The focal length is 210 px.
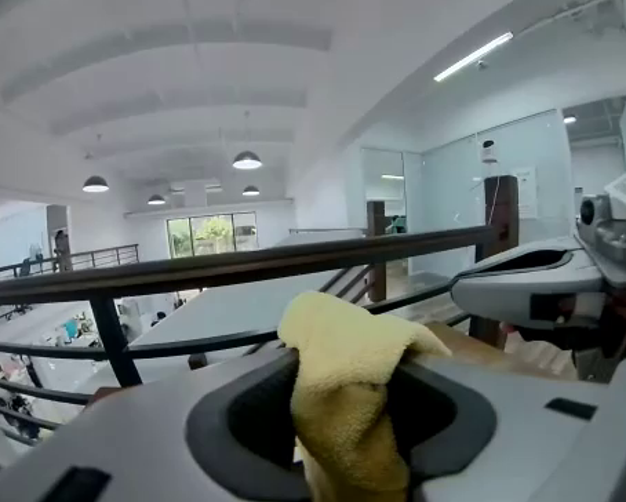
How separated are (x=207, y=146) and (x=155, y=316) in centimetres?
527.7

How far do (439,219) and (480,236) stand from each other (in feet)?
9.725

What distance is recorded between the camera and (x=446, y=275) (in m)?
3.163

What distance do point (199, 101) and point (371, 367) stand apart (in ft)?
14.774

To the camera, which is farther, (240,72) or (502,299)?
(240,72)

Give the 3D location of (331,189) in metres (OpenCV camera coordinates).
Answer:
(0.324, -1.110, 3.651)

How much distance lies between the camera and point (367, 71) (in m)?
1.655

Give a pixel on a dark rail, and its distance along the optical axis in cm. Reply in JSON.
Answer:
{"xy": [240, 268], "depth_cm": 49.6}

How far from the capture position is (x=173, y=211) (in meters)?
4.647

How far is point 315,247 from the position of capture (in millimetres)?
549

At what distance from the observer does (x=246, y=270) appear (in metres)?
0.501

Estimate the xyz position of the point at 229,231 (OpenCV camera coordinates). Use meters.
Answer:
(-2.090, -0.494, 5.086)

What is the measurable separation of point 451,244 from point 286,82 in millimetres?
3828

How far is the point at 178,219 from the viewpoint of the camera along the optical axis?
15.549ft

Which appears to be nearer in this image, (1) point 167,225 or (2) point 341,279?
(2) point 341,279

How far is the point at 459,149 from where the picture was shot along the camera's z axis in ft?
8.687

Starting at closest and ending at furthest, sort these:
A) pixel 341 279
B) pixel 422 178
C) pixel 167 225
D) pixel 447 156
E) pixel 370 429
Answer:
pixel 370 429, pixel 341 279, pixel 447 156, pixel 422 178, pixel 167 225

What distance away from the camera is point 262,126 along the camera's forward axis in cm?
421.3
